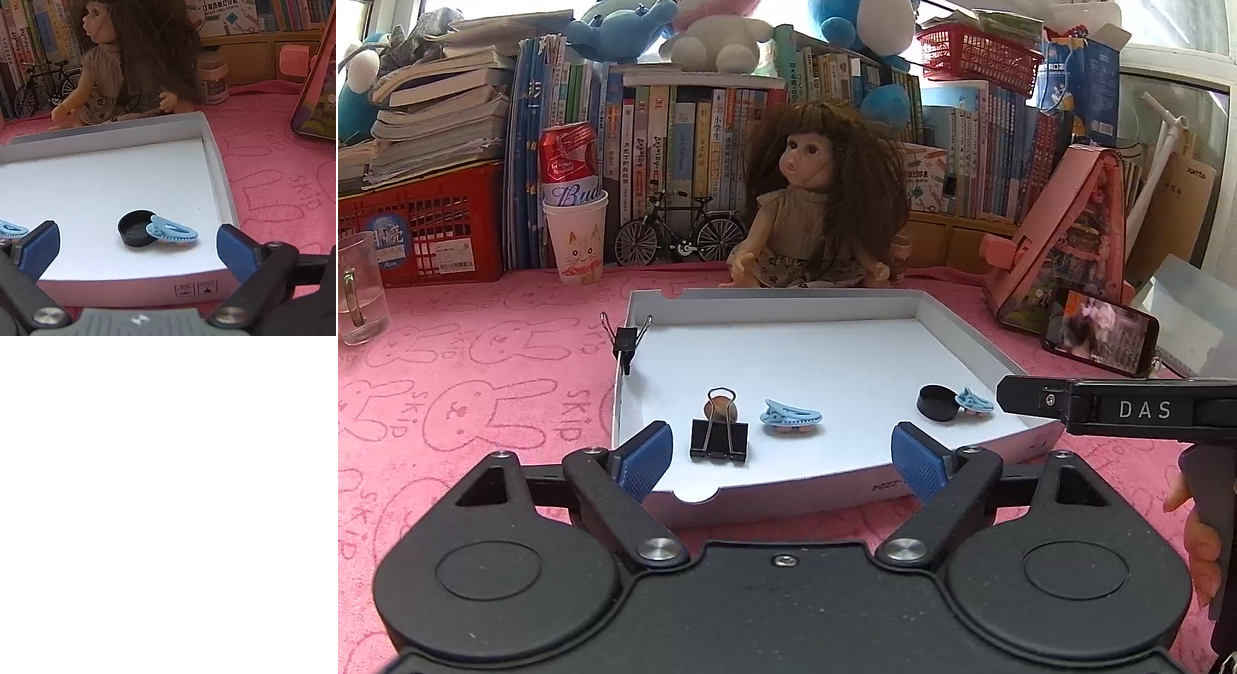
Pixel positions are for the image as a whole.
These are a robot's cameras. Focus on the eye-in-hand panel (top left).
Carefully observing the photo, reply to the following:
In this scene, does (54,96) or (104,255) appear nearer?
(104,255)

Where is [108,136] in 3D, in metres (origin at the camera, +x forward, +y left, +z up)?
(0.368, 0.071, 0.037)

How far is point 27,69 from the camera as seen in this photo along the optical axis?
509 millimetres

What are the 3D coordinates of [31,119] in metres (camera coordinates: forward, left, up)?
(0.505, 0.238, 0.083)

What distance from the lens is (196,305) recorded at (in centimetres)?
19.0

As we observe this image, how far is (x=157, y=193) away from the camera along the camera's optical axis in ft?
0.96

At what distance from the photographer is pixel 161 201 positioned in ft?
0.93

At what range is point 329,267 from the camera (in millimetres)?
78

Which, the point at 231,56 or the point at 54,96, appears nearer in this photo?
the point at 231,56

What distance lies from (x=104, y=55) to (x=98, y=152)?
143mm

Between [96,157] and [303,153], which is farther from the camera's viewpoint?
[96,157]

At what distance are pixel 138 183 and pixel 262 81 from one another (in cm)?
28.9

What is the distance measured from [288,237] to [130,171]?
0.18 meters

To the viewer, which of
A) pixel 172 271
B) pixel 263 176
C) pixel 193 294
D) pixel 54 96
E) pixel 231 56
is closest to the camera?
pixel 193 294

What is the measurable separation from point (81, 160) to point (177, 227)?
177 millimetres

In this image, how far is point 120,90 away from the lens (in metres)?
0.42

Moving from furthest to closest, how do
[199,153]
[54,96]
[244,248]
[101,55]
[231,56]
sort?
[54,96] > [231,56] > [101,55] > [199,153] > [244,248]

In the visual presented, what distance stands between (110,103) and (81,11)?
143 mm

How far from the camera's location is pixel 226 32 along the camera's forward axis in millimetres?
455

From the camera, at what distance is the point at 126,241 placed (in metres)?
0.24

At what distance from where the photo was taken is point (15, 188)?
0.33 metres

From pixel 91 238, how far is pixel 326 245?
190mm

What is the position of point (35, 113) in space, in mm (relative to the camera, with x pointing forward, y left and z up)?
(518, 236, 96)
